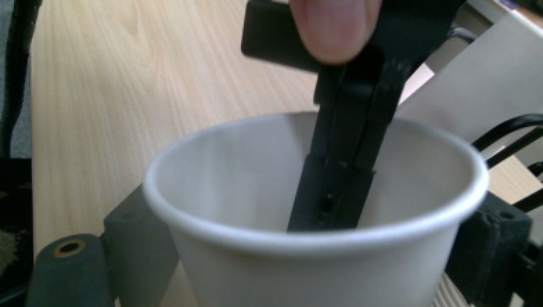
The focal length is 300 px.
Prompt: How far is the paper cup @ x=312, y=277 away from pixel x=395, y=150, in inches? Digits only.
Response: 2.4

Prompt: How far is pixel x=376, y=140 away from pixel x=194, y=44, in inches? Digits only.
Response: 10.3

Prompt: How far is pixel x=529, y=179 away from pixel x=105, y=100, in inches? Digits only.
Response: 21.6

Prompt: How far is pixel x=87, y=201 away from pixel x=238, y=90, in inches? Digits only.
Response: 6.1

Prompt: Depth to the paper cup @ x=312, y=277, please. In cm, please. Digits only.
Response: 4.7

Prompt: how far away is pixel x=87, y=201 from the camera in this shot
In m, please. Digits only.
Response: 0.161

